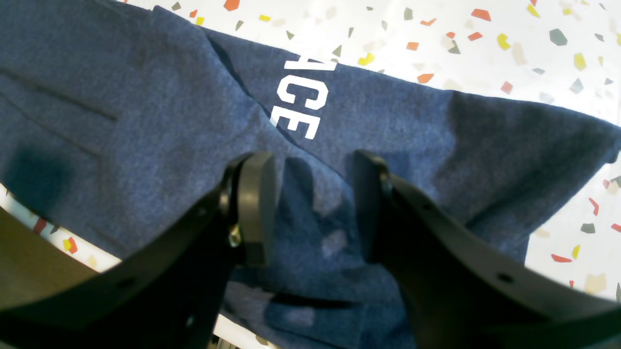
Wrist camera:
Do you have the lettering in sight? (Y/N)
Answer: Y
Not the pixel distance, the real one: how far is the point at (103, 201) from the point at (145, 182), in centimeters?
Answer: 3.4 cm
